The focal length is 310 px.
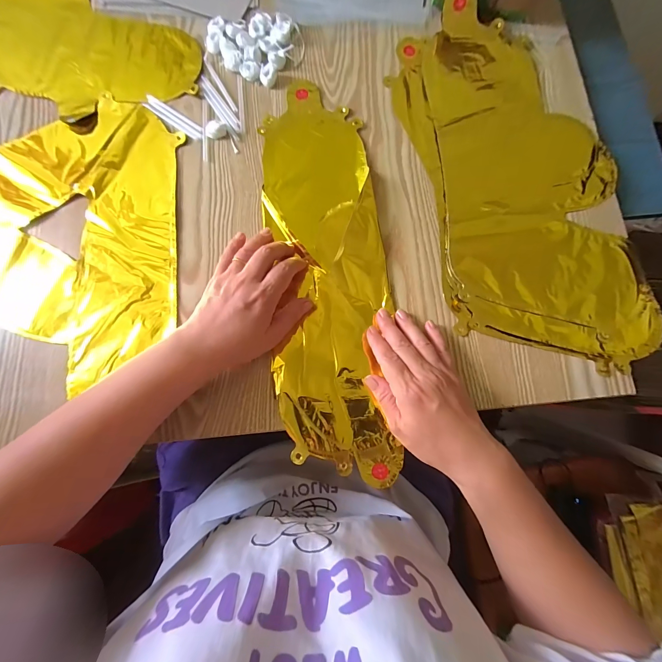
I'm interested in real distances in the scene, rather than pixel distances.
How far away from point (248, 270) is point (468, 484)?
270 millimetres

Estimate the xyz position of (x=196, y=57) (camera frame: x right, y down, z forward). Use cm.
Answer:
(-17.1, -34.8, 39.7)

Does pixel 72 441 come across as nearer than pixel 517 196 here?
Yes

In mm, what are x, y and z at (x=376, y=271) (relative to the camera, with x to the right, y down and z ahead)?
(51, -66, 340)

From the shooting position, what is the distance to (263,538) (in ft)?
0.812

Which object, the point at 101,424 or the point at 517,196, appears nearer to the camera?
the point at 101,424

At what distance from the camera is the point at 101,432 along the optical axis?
0.234m

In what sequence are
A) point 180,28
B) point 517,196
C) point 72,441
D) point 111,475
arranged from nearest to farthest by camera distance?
point 72,441, point 111,475, point 517,196, point 180,28

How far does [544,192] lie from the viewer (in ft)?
1.215

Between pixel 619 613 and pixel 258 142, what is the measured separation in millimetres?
559

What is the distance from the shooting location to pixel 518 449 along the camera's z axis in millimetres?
1096

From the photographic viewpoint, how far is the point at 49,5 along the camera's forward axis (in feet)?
1.330

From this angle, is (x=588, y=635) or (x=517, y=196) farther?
(x=517, y=196)

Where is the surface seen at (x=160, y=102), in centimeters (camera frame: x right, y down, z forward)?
(-20.9, -28.2, 38.6)

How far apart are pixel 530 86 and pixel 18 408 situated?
69.3 centimetres

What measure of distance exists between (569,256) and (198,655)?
0.464 metres

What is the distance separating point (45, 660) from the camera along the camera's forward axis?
0.612 feet

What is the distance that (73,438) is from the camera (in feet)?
0.729

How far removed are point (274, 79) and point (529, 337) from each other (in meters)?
0.431

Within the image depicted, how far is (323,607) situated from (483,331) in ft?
0.911

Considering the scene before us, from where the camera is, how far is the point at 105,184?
36.1 centimetres

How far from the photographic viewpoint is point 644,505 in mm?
542

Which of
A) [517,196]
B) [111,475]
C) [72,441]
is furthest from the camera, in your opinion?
[517,196]
